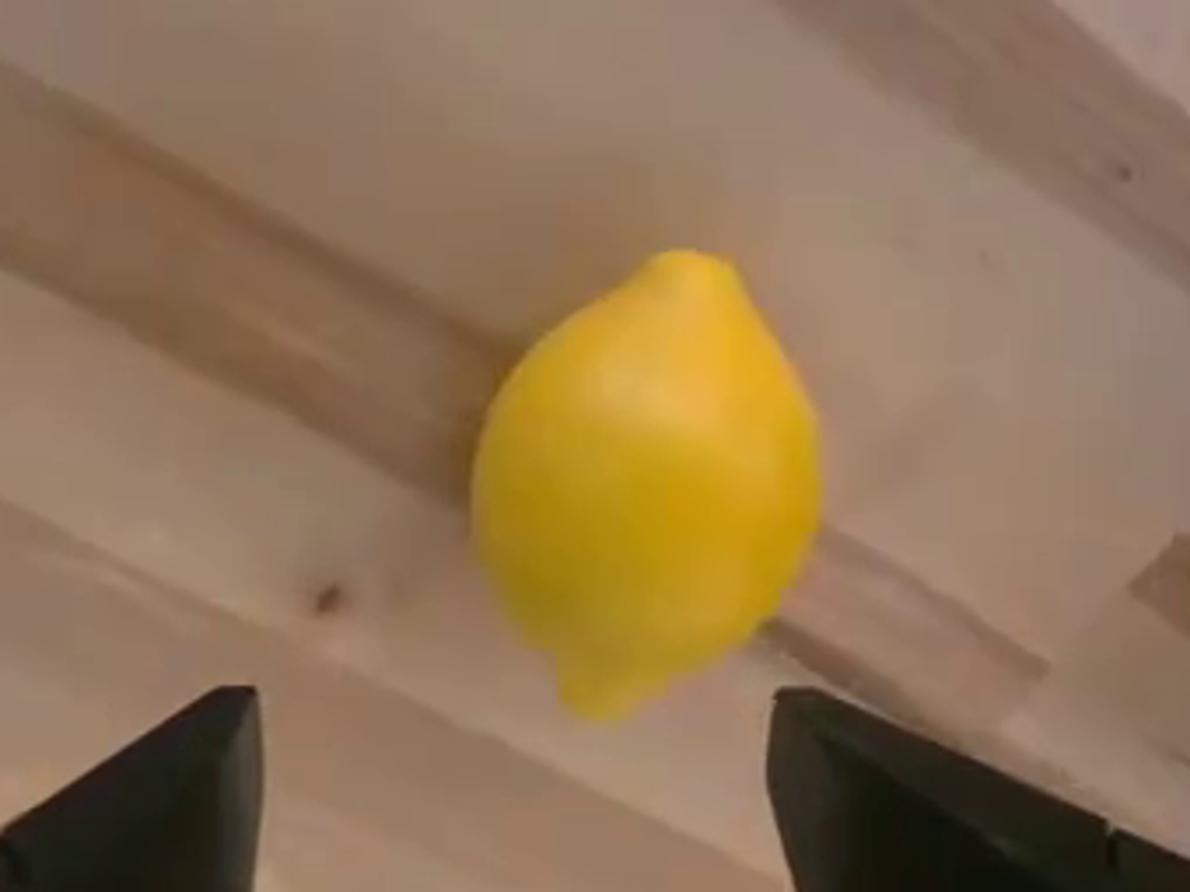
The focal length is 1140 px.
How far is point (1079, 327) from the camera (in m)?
0.159
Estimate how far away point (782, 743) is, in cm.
10.6
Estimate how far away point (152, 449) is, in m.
0.160
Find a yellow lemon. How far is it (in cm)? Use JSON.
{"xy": [649, 425], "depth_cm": 13.0}
